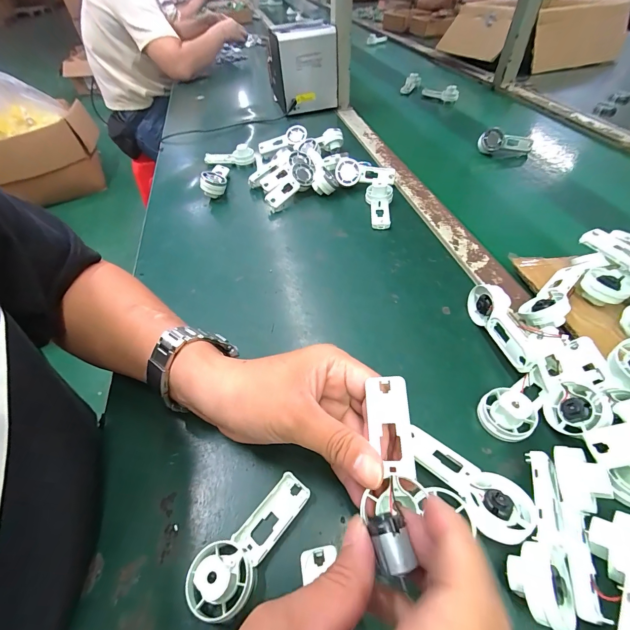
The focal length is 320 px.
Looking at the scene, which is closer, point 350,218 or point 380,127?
point 350,218

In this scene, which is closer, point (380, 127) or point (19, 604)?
point (19, 604)

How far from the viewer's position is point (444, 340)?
1.056 feet

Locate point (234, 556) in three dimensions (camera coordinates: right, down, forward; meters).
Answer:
(-0.052, 0.156, 0.207)

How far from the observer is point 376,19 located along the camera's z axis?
1.57m

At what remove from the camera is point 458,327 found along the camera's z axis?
32.8 cm

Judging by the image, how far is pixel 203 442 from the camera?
0.27 metres

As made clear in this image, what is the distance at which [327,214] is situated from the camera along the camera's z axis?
485mm

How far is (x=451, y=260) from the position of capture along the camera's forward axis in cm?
39.3

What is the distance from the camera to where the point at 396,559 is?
140mm

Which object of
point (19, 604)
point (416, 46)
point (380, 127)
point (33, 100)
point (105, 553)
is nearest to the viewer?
point (19, 604)

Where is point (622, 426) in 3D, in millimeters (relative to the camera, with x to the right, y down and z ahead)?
(205, 74, 214)

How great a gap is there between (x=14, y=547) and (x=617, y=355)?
434 millimetres

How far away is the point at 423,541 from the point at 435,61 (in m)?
1.42

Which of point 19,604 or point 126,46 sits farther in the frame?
point 126,46

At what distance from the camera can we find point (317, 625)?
0.12 meters

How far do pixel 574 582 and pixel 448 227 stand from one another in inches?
14.55

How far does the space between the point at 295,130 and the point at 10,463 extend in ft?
2.01

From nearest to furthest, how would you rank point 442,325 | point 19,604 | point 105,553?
point 19,604 < point 105,553 < point 442,325

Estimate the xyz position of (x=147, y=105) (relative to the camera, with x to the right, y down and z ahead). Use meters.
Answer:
(-0.582, -0.728, 1.116)

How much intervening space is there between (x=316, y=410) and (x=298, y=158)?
458 mm

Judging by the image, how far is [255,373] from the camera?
211mm

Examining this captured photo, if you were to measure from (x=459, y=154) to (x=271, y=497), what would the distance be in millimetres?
710
